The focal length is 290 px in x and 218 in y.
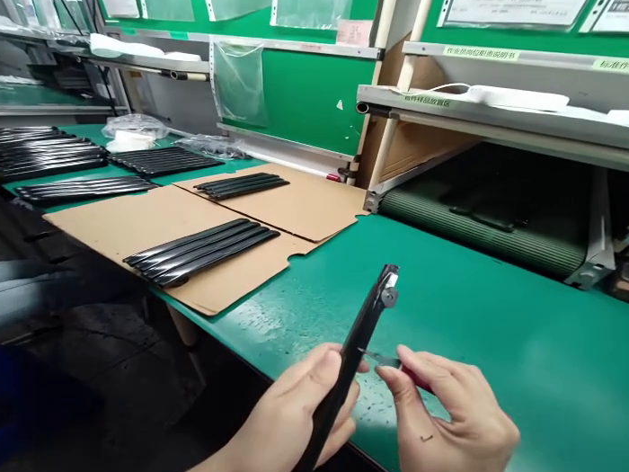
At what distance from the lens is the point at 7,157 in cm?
89.5

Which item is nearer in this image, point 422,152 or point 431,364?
point 431,364

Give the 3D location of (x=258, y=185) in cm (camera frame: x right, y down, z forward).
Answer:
(-15.4, -19.2, 82.0)

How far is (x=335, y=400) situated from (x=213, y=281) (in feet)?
1.061

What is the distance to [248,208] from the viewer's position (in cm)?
69.7

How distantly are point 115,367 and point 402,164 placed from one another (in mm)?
1455

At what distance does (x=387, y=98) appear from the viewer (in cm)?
50.7

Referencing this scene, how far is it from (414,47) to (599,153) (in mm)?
442

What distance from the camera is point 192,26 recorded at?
0.833 metres

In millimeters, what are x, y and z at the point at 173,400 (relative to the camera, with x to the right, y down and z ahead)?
(-492, 773, 1155)

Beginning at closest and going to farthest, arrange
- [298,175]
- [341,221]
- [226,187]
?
1. [341,221]
2. [226,187]
3. [298,175]

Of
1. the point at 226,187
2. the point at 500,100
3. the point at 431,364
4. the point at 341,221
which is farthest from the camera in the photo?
the point at 226,187

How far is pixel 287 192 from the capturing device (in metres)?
0.799

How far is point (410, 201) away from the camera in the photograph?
25.11 inches

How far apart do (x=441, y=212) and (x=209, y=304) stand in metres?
0.498

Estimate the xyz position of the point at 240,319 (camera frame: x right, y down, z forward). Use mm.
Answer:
(-98, 150, 424)

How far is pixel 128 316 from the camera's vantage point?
4.912 ft

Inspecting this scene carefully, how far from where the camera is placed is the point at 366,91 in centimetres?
52.1

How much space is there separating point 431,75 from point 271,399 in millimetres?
810

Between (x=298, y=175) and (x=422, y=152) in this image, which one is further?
(x=298, y=175)

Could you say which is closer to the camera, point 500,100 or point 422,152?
point 500,100

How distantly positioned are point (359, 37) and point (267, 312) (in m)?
0.793

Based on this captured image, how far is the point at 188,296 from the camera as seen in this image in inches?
17.92
